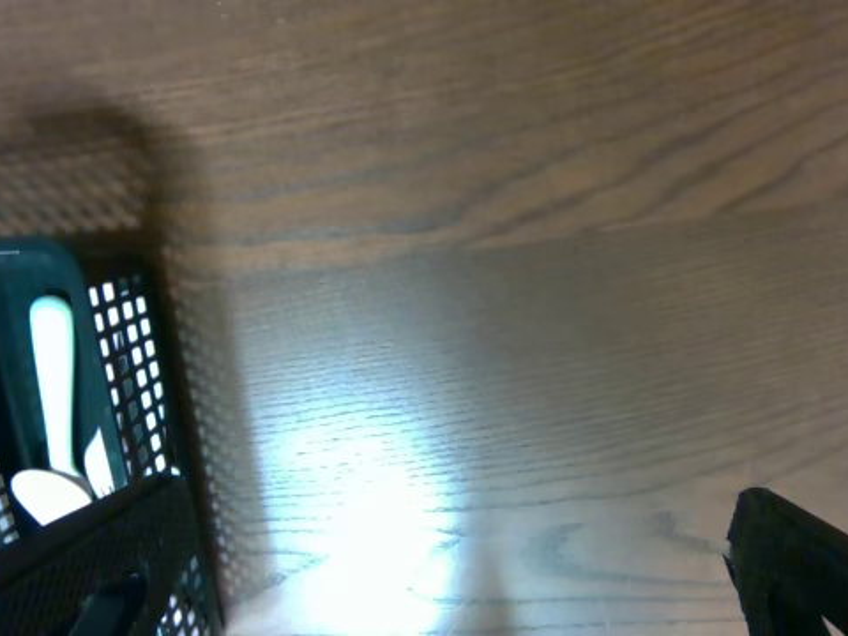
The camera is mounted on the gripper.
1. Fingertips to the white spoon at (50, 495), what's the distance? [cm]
34.8 centimetres
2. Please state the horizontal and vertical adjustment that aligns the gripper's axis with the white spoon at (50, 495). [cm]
24.1 centimetres left / 16.5 centimetres down
